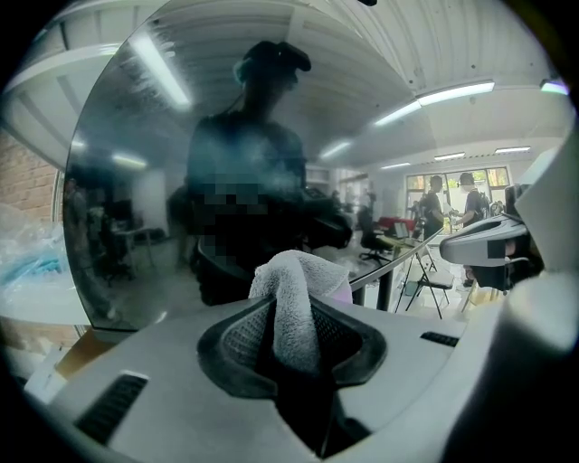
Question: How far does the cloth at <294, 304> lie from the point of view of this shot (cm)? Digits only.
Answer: 9.5

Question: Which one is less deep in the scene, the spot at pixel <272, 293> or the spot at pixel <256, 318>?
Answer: spot at pixel <256, 318>

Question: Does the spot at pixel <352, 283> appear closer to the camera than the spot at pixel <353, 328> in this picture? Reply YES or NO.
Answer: NO.

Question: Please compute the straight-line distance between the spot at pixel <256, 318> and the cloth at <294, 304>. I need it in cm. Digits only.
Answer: 2.9

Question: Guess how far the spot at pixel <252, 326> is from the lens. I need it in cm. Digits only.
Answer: 8.1

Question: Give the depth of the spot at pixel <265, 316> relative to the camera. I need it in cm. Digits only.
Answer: 9.3

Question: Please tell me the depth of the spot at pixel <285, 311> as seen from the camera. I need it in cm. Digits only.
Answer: 9.4

